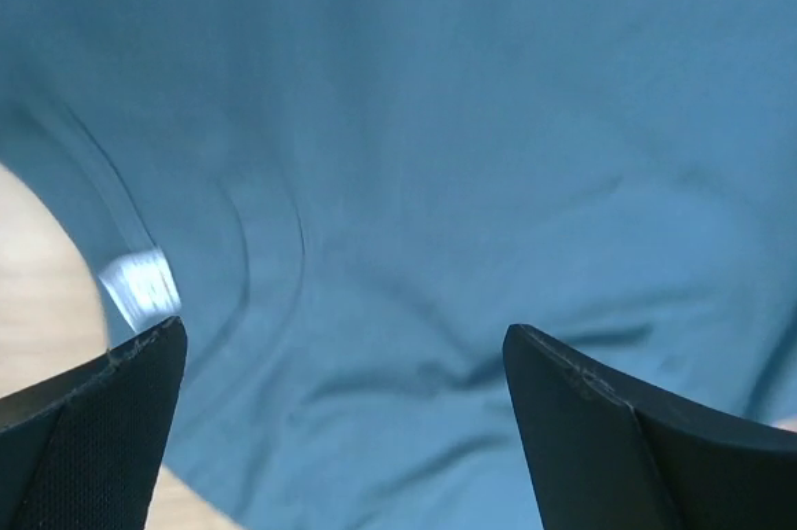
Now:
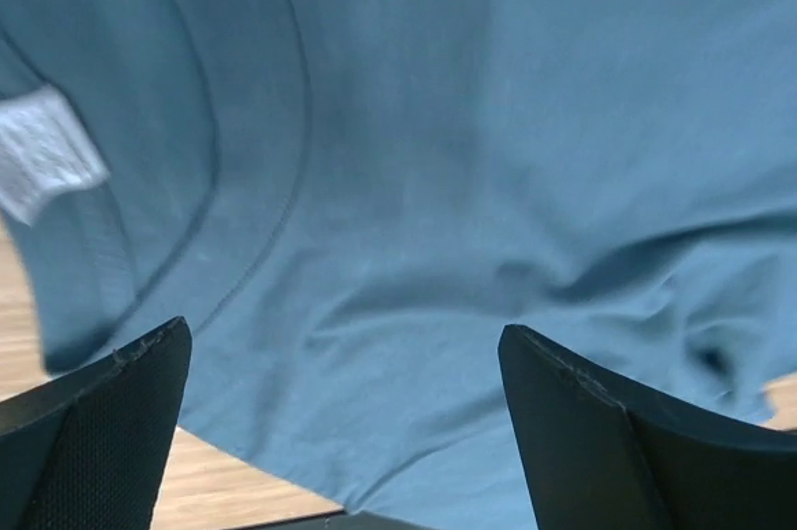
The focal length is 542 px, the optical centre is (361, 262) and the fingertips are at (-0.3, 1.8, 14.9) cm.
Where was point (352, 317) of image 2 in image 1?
[320, 398]
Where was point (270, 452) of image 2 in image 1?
[253, 508]
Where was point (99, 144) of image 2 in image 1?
[176, 280]
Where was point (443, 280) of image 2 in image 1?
[382, 373]
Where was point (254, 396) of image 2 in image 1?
[247, 460]
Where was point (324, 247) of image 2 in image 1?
[306, 349]
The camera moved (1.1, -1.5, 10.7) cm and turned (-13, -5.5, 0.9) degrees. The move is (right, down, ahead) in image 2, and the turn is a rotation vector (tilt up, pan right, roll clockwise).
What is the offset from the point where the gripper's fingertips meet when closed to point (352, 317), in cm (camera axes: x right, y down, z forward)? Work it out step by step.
In image 1: (320, 398)
Lens distortion: small
With the camera's turn undone = (320, 398) rotated by (13, 5.5, -0.9) degrees = (374, 272)
Shift in y = 272 − 317 = -45 px
Pixels from centre = 272 − 262 = 10 px
Depth = (focal length × move down − pixels from centre × move ahead) / shift = (542 × (-1.5) − 10 × 10.7) / (-45) = (-813 − 107) / (-45) = -920 / (-45) = 20.4 cm
Right of the camera = (x − centre x) × depth / focal length = (352 − 361) × 20.4 / 542 = -0.3 cm
Down from the camera = (y − centre y) × depth / focal length = (317 − 262) × 20.4 / 542 = 2.1 cm
From the fingertips = (right, down, depth) − fingertips = (-0.3, 2.1, 20.4) − (-0.3, 1.8, 14.9) = (0.0, 0.3, 5.5) cm
Between the fingers? no
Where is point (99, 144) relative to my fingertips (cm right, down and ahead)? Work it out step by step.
In image 1: (176, 280)
Lens distortion: small
With the camera's turn undone = (176, 280) rotated by (13, 5.5, -0.9) degrees = (229, 159)
Shift in x = 229 − 99 = 130 px
Pixels from centre = 229 − 361 = -132 px
Depth = (focal length × move right − pixels from centre × move ahead) / shift = (542 × 1.1 − (-132) × 10.7) / 130 = (596.2 − (-1412.4)) / 130 = 2008.6 / 130 = 15.5 cm
Right of the camera = (x − centre x) × depth / focal length = (99 − 361) × 15.5 / 542 = -7.5 cm
Down from the camera = (y − centre y) × depth / focal length = (144 − 262) × 15.5 / 542 = -3.4 cm
From the fingertips = (right, down, depth) − fingertips = (-7.5, -3.4, 15.5) − (-0.3, 1.8, 14.9) = (-7.2, -5.2, 0.6) cm
Between the fingers? no
